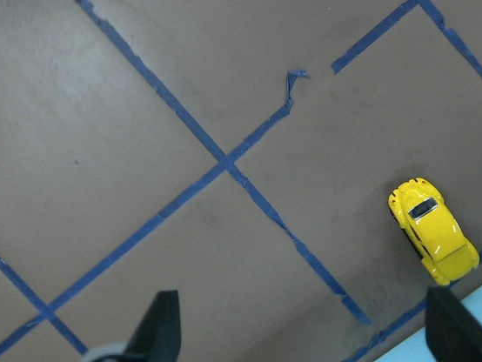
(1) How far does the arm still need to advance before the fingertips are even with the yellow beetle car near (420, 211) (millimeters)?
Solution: 201 mm
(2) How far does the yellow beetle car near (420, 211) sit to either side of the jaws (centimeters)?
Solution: 12.2 cm right
